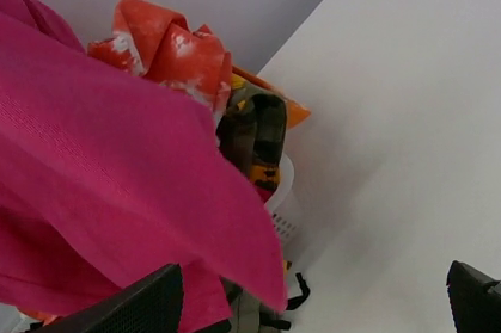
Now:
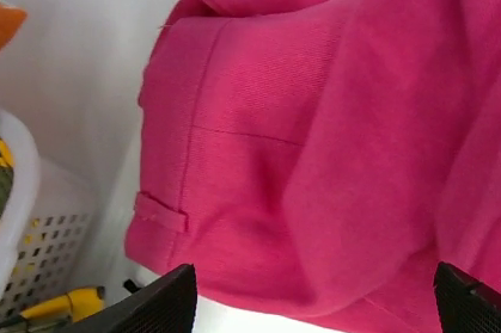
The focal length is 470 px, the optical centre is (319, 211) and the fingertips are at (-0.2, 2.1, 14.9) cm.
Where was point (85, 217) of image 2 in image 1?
[294, 228]
